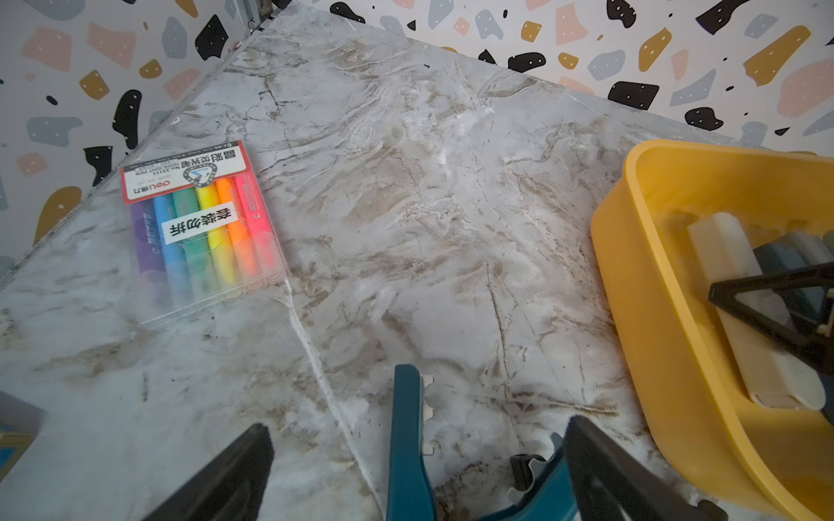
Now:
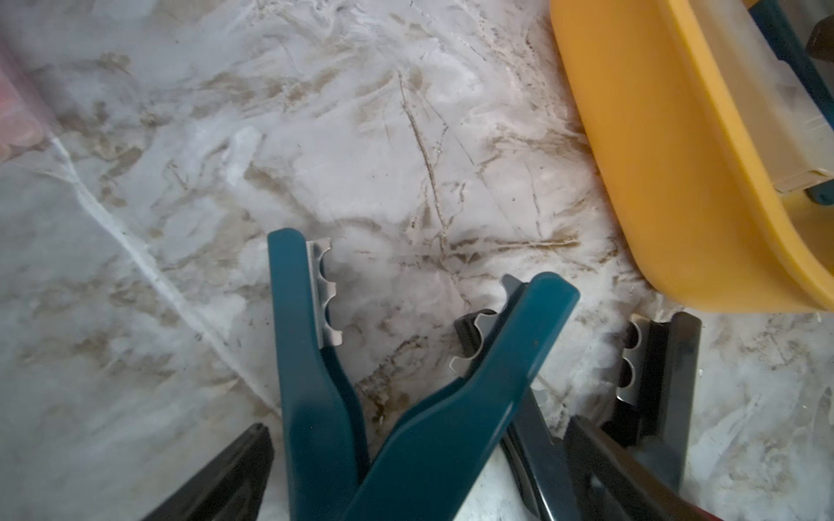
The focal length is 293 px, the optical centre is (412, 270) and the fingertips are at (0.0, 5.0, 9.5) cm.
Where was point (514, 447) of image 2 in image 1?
out of view
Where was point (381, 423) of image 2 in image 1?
out of view
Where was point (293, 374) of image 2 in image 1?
[400, 470]
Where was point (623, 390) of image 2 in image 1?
out of view
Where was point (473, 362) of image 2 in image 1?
[525, 496]
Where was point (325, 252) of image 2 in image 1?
[428, 385]
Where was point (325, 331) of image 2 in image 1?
[421, 442]
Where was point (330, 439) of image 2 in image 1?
out of view
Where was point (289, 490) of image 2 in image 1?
out of view
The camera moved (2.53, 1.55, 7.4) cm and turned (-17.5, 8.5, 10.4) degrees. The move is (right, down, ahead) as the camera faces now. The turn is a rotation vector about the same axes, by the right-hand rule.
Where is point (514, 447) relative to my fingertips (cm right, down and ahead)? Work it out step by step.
Match in image 1: out of view, so can't triangulate
Depth ≈ 12.0 cm
Right of the camera ≈ 4.2 cm
Down from the camera ≈ 6.8 cm
Offset = (right, down, depth) − fingertips = (4.2, 6.8, 12.0) − (0.0, 5.0, 9.5) = (4.2, 1.8, 2.5) cm
Between the fingers? no
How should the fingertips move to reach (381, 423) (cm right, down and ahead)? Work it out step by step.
Match in image 1: out of view, so can't triangulate
Depth ≈ 12.9 cm
Right of the camera ≈ -1.4 cm
Down from the camera ≈ 6.3 cm
Offset = (right, down, depth) − fingertips = (-1.4, 6.3, 12.9) − (0.0, 5.0, 9.5) = (-1.4, 1.3, 3.4) cm
Between the fingers? no
